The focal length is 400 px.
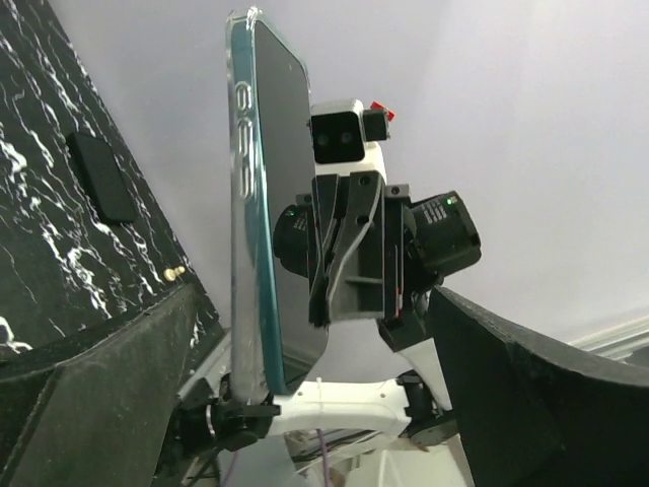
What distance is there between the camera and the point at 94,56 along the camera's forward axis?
73.4 cm

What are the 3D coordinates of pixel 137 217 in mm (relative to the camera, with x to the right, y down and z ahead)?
(-305, -49, 670)

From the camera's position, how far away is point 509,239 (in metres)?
0.71

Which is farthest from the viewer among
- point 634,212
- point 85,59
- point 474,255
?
point 85,59

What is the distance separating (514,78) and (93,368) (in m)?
0.72

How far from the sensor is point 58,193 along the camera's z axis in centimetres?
52.8

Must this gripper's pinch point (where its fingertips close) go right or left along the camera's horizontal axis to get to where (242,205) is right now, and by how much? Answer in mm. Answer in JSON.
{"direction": "left", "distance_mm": 25}

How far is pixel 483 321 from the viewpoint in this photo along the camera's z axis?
0.10 metres

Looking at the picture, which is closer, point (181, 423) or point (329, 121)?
point (329, 121)

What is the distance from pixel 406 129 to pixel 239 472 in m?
0.63

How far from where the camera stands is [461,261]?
1.058 ft

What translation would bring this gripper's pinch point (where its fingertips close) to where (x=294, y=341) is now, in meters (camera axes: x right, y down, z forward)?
(-0.008, 0.023, 0.026)

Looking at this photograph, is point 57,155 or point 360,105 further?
point 57,155

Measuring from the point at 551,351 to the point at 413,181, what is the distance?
25.12 inches

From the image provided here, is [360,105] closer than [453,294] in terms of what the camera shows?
No

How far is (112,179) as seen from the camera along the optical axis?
63.6 centimetres

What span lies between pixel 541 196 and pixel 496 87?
20.0cm

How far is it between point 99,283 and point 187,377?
0.20 meters

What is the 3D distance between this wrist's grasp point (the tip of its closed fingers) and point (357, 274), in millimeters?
112

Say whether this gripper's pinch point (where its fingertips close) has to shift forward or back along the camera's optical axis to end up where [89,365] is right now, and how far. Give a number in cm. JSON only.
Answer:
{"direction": "back", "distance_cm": 6.9}

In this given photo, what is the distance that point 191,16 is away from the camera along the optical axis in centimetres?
70.6

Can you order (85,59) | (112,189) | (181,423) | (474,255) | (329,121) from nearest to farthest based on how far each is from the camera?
(329,121) < (474,255) < (181,423) < (112,189) < (85,59)

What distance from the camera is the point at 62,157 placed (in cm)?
56.5

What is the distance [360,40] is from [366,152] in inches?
17.43

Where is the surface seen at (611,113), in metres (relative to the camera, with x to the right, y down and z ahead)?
(0.470, -0.213, 0.624)

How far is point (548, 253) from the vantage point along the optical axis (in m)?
0.71

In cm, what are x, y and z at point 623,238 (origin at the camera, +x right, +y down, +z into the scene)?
(53.6, -1.4, 68.7)
